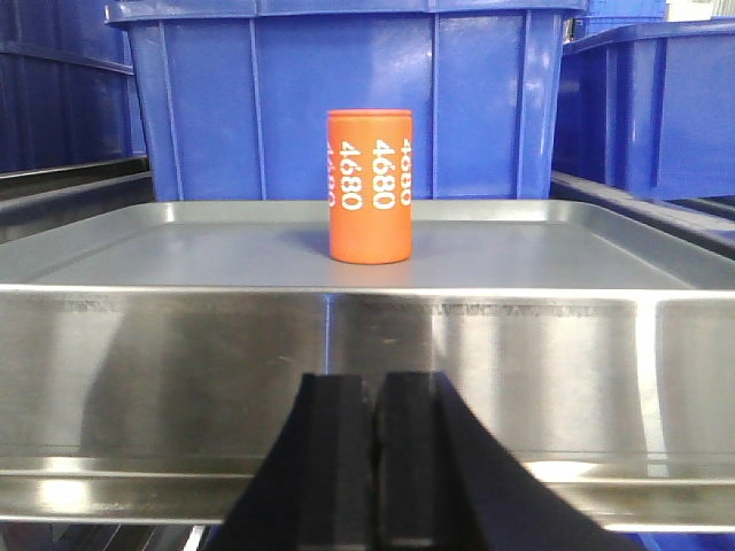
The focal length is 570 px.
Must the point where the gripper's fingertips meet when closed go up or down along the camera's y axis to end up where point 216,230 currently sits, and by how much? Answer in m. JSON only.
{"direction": "up", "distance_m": 0.049}

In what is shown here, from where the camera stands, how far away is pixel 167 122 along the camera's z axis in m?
0.440

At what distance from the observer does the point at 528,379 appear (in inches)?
7.33

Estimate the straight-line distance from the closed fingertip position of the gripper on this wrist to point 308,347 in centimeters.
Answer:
7.1

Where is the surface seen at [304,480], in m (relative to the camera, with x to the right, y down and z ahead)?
(-0.009, 0.032, 0.083)

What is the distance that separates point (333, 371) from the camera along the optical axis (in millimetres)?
188

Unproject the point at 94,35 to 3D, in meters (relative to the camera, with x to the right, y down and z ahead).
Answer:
(-0.415, -0.338, 0.872)

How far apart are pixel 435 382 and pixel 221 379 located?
10.6 cm

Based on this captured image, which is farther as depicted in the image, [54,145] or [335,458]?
[54,145]

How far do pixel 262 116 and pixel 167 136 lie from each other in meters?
0.076

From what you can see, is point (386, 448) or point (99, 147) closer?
point (386, 448)

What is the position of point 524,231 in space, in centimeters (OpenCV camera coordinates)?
(11.0, -1.8, 40.1)

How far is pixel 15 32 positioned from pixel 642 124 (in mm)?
729

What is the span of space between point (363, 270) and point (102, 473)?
0.492 feet

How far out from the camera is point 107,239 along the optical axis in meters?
0.374

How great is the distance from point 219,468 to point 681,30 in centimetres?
56.2

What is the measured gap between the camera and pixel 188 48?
42.3cm

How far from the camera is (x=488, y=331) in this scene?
0.604 ft

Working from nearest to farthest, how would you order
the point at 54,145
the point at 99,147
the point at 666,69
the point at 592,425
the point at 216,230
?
the point at 592,425 → the point at 216,230 → the point at 666,69 → the point at 54,145 → the point at 99,147

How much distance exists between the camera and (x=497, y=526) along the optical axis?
2.87 inches

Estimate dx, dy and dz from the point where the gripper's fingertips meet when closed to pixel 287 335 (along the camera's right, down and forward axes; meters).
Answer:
(-0.027, -0.004, 0.068)

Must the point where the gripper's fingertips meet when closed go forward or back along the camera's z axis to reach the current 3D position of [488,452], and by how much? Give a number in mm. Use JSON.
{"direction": "back", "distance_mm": 31}

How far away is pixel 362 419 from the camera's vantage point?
0.323 feet

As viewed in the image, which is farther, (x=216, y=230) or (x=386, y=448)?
(x=216, y=230)

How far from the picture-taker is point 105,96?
2.954 ft

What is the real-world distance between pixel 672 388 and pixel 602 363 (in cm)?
2.4

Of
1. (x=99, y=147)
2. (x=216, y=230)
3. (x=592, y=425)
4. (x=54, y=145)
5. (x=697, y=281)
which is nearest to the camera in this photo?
(x=592, y=425)
